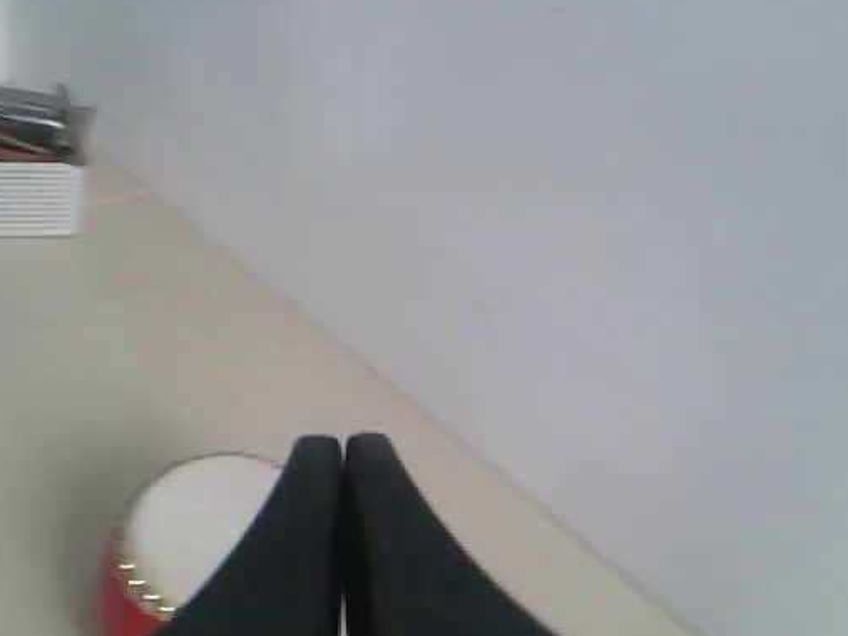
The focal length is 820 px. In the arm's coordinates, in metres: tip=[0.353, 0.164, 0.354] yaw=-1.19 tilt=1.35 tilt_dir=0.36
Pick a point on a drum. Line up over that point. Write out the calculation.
Drum: pixel (178, 551)
Going straight down, the gripper lands: below the picture
Gap right in the picture: about -0.054 m
Gap up in the picture: about 0.207 m
Picture right, in the arm's axes = (cos(yaw), sin(yaw)) = (cos(-1.19), sin(-1.19)) = (0.372, -0.928)
Picture up, in the arm's axes = (-sin(yaw), cos(yaw)) = (0.928, 0.372)
Move = gap right * picture right + gap up * picture up = -0.054 * (0.372, -0.928) + 0.207 * (0.928, 0.372) = (0.172, 0.127) m
Target = tip + move = (0.353, 0.164) + (0.172, 0.127) = (0.525, 0.291) m
Length of the move = sqrt(0.172^2 + 0.127^2) = 0.214 m
Lined up before moving (within 0.02 m)? 0.214 >= 0.02, so no
